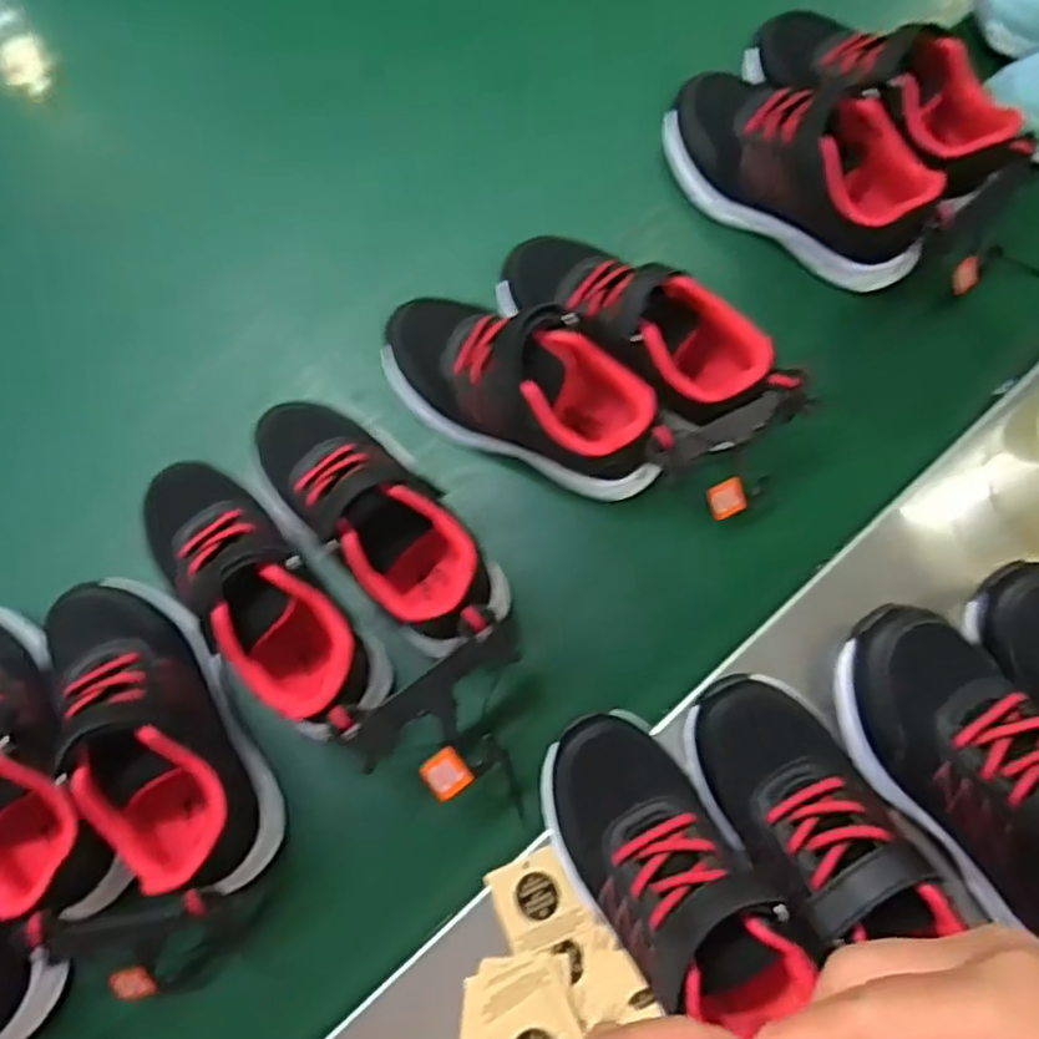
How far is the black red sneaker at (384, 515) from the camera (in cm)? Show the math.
Edge pixels: (273, 406), (491, 632)
True size parallel to the image plane ≈ 18.2 cm
Apparent size = √((491 − 273)² + (632 − 406)²) = 314 px
Focal length ≈ 780 px
Distance from the camera = focal length × true size ÷ apparent size = 780 × 18.2 ÷ 314 = 45.2 cm
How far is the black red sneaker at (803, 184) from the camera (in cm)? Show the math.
Edge pixels: (678, 92), (929, 231)
True size parallel to the image plane ≈ 18.8 cm
Apparent size = √((929 − 678)² + (231 − 92)²) = 287 px
Distance from the camera = focal length × true size ÷ apparent size = 780 × 18.8 ÷ 287 = 51.1 cm
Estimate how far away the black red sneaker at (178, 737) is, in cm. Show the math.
Edge pixels: (71, 589), (229, 895)
True size parallel to the image plane ≈ 18.5 cm
Apparent size = √((229 − 71)² + (895 − 589)²) = 344 px
Distance from the camera = focal length × true size ÷ apparent size = 780 × 18.5 ÷ 344 = 41.9 cm
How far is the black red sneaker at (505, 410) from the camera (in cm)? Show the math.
Edge pixels: (385, 326), (659, 444)
True size parallel to the image plane ≈ 17.9 cm
Apparent size = √((659 − 385)² + (444 − 326)²) = 298 px
Distance from the camera = focal length × true size ÷ apparent size = 780 × 17.9 ÷ 298 = 46.9 cm
